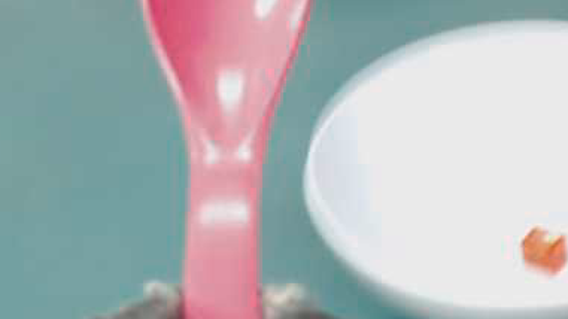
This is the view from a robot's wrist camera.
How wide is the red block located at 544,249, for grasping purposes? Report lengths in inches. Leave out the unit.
0.7
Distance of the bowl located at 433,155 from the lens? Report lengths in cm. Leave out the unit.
42.7
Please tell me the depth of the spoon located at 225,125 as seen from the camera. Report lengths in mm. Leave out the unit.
176
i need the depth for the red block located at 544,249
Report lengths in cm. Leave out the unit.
38.3
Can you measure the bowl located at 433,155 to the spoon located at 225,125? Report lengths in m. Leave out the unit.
0.268
